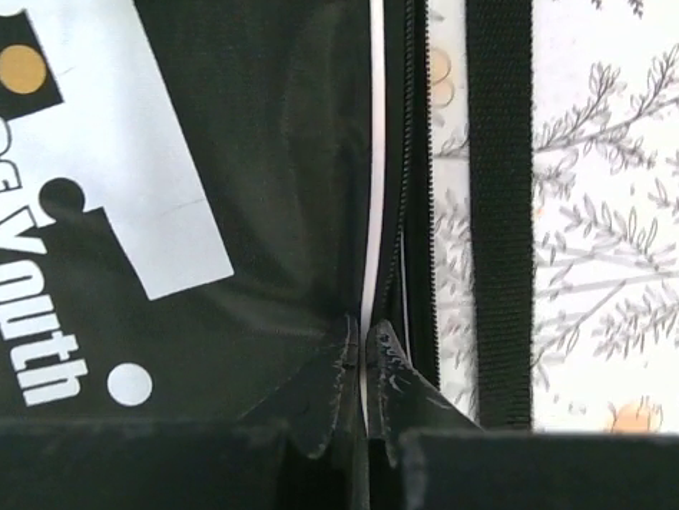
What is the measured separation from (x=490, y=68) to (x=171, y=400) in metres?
0.13

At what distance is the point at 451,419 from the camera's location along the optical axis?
8.3 centimetres

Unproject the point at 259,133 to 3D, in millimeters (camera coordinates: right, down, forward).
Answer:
(-21, -32, 151)

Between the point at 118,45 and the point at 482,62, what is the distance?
0.10 metres

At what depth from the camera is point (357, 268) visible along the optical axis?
0.16m

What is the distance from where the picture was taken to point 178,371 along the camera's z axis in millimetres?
162

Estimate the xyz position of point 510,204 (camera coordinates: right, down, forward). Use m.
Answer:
(0.051, -0.015, 0.163)

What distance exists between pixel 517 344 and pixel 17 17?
0.535 ft

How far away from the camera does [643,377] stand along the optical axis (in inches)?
6.95

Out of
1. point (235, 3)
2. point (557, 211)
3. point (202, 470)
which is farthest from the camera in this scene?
point (557, 211)

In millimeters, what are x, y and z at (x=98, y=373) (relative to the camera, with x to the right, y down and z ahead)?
(-68, 34, 161)

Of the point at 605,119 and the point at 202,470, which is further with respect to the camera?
the point at 605,119

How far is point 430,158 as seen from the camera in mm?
160

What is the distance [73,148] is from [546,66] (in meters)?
0.13

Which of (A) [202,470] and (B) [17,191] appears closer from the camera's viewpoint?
(A) [202,470]

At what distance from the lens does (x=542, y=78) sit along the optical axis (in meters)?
0.16

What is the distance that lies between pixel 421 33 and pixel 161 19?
6.9cm

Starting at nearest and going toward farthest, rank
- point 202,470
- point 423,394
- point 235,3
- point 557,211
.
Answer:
1. point 202,470
2. point 423,394
3. point 235,3
4. point 557,211

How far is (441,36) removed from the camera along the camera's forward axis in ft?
0.51

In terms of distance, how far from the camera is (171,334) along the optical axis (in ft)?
0.53

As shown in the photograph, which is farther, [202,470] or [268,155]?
[268,155]

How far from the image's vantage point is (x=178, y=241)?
0.15m

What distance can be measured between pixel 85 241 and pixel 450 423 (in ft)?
0.38
